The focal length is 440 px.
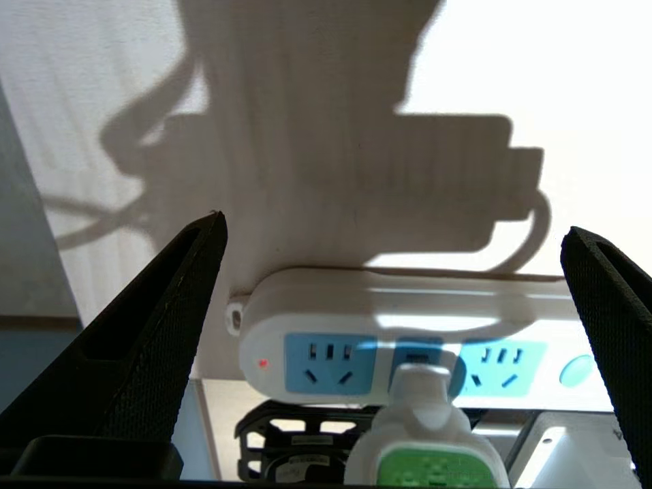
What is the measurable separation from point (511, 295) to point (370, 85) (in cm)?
9.5

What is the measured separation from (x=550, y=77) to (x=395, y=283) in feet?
0.295

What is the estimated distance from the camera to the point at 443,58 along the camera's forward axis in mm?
138

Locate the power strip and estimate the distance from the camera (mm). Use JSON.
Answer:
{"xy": [346, 340], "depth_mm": 162}

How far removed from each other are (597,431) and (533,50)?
391mm

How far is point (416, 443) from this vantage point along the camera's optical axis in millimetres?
133

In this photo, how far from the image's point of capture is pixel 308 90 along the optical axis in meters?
0.144

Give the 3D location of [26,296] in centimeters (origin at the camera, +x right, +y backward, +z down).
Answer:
(-83.5, -131.5, 14.7)

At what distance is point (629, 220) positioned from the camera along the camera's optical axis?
0.164 metres

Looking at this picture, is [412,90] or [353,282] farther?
[353,282]

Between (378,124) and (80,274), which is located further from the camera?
(80,274)

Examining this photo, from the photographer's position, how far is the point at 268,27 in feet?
0.443

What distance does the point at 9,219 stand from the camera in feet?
3.784

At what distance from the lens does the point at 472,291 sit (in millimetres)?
170

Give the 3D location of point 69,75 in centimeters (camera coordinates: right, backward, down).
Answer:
(-7.8, -14.4, -5.2)

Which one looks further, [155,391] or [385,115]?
[385,115]

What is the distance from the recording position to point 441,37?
13.5 cm

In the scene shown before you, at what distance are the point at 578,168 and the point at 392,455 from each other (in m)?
0.119
